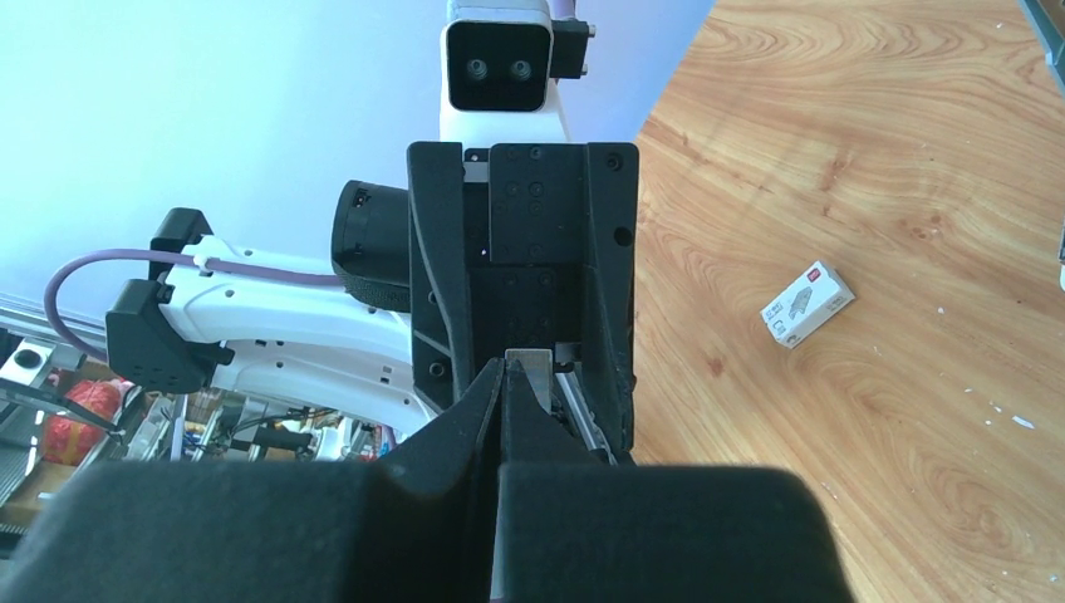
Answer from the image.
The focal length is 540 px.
1. What is the length of the small white box at its widest or tallest, whichever is longer?
~5.5 cm.
2. How much is the width of the small white box?
~3.1 cm.
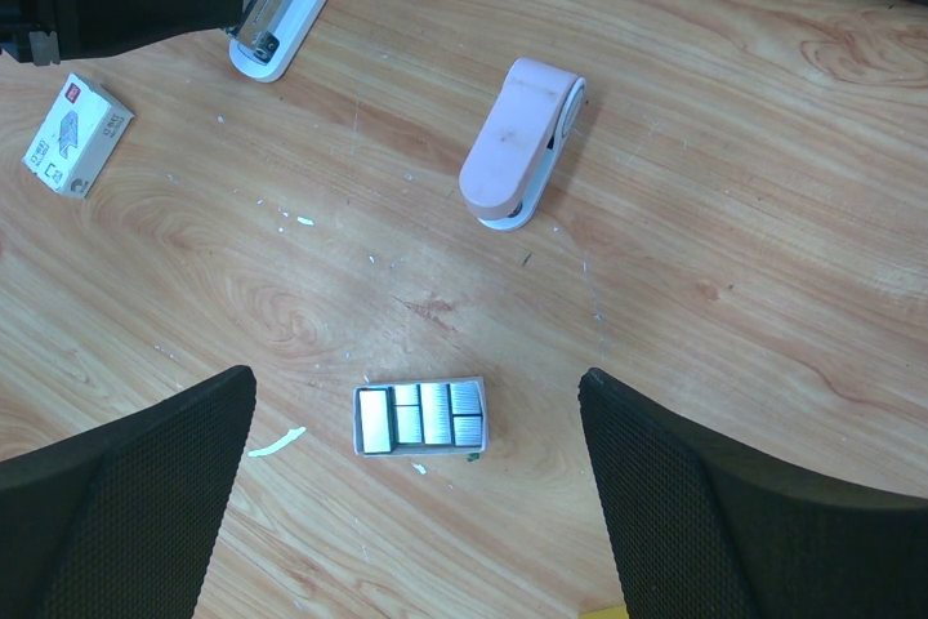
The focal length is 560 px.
3. What is the length of the pink stapler at its widest or tallest, whichever is longer?
~6.3 cm.
